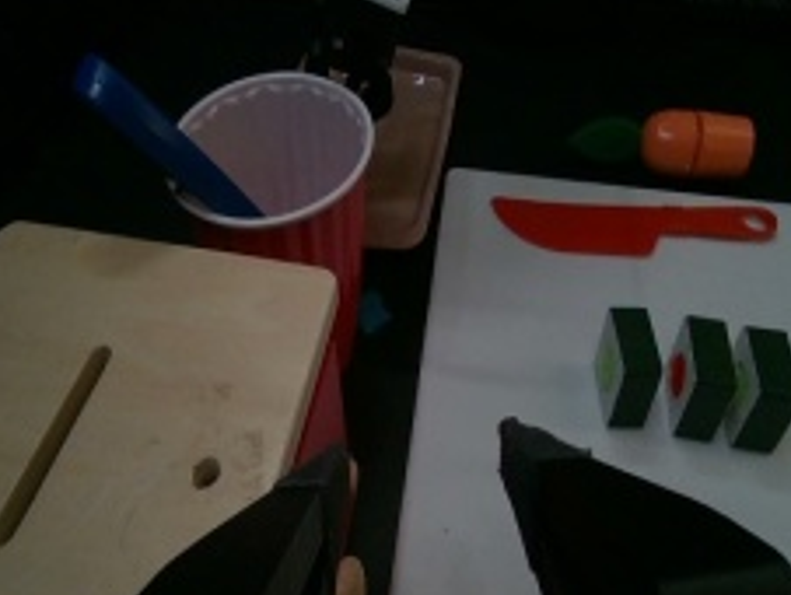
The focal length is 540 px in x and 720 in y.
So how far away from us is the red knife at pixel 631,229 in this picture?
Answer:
About 14.1 inches.
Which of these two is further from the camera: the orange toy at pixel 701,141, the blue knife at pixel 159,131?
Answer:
The orange toy.
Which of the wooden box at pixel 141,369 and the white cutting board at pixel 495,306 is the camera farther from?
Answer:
The white cutting board.
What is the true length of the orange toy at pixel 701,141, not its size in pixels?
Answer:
About 3.0 inches.
